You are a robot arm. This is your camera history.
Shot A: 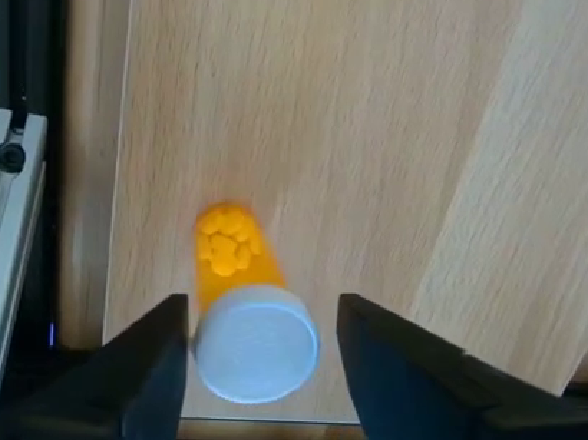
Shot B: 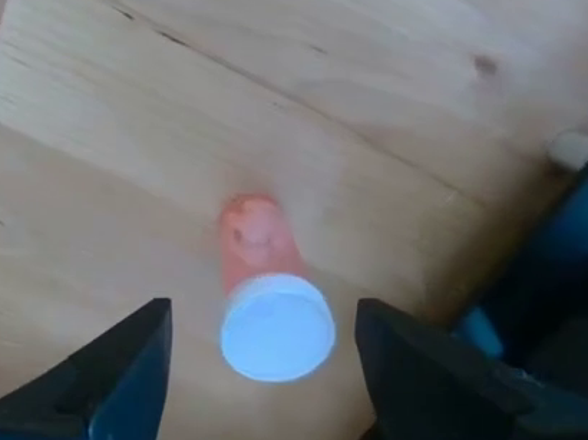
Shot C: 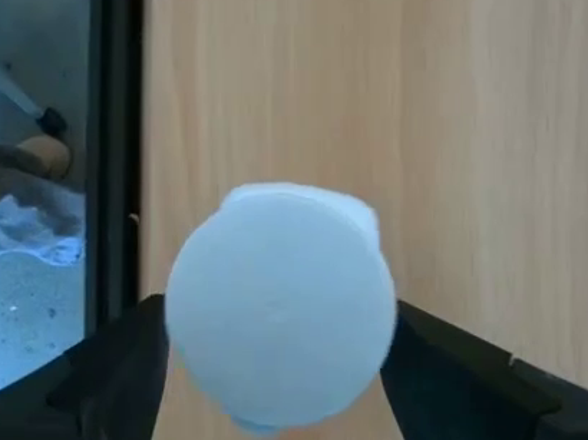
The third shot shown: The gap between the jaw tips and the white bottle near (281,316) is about 3.8 centimeters.
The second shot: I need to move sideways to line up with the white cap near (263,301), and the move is 0.4 centimeters to the left.
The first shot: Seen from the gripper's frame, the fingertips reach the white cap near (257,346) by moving 0.4 centimeters to the left, 0.1 centimeters down and 1.2 centimeters back.
